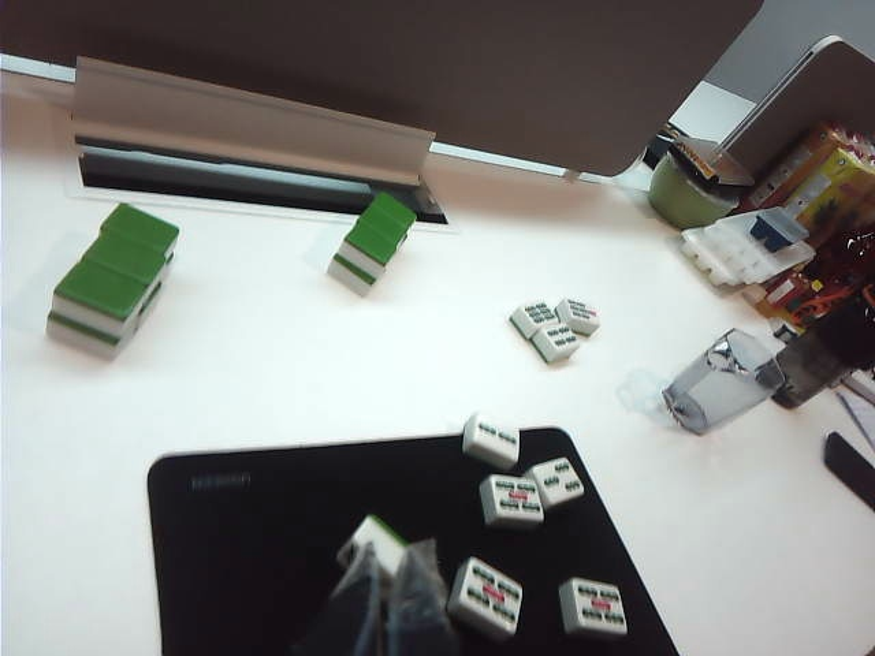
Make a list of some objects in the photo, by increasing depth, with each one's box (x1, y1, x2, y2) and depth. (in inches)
- black mat: [149, 428, 677, 656]; 14.8 in
- green mahjong tile stack: [46, 204, 179, 357]; 15.4 in
- green mahjong tile stack: [328, 193, 416, 295]; 21.9 in
- clear plastic cup: [663, 329, 783, 435]; 25.0 in
- green bowl: [648, 153, 738, 230]; 40.9 in
- yellow box: [786, 149, 875, 247]; 42.3 in

